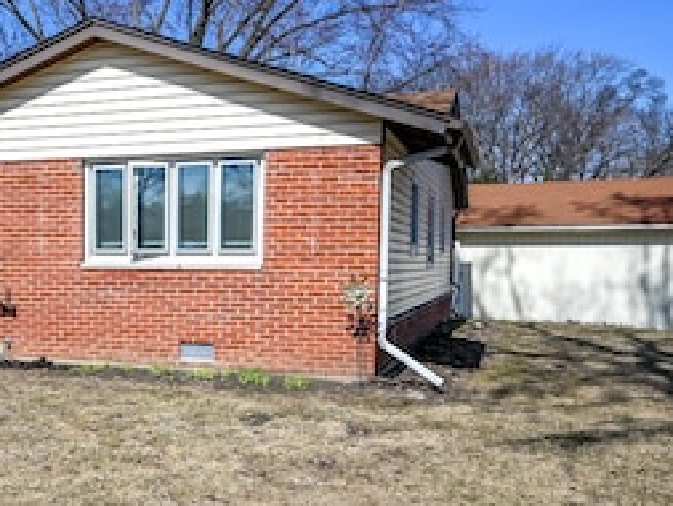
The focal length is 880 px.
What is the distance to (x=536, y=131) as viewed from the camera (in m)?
49.9

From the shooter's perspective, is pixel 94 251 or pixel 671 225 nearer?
pixel 94 251

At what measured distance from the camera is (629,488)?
6552 millimetres

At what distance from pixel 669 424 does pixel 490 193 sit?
701 inches

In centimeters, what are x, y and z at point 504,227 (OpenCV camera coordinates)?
(389, -53, 2332)

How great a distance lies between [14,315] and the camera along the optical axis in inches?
439

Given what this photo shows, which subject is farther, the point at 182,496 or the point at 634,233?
the point at 634,233

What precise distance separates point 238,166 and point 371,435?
4206 millimetres

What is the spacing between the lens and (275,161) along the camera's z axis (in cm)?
1054

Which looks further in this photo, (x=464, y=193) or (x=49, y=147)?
(x=464, y=193)

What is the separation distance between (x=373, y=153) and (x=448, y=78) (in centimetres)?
2105

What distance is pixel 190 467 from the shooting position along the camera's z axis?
6.32 m

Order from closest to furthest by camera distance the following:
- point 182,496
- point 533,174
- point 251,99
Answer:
point 182,496 → point 251,99 → point 533,174

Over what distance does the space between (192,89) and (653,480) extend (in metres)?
6.53

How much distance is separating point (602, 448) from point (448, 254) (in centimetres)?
1220

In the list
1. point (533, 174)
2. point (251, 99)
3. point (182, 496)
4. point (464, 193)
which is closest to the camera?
point (182, 496)

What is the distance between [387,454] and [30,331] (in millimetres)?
5939

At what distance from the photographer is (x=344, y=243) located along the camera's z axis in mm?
10409

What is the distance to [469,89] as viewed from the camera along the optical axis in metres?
45.7

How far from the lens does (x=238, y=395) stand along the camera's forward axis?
9.29 metres

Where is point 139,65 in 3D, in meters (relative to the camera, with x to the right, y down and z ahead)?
(-2.39, -2.27, 10.77)

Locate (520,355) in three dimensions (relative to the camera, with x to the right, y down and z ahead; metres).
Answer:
(2.75, 1.64, 14.73)

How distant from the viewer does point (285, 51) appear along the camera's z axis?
28451mm
